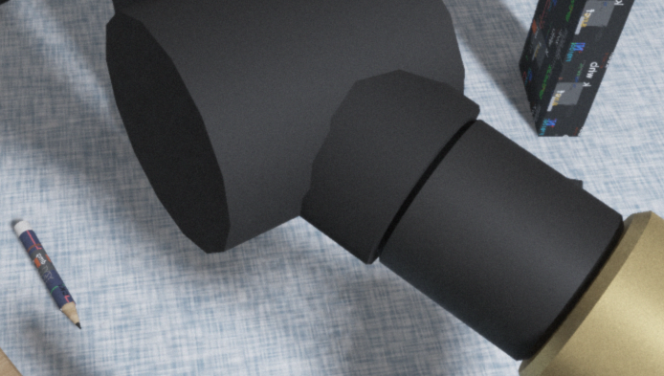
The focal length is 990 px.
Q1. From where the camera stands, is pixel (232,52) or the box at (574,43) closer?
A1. pixel (232,52)

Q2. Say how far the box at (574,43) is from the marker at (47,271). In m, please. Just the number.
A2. 0.427

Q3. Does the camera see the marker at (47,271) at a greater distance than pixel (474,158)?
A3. Yes

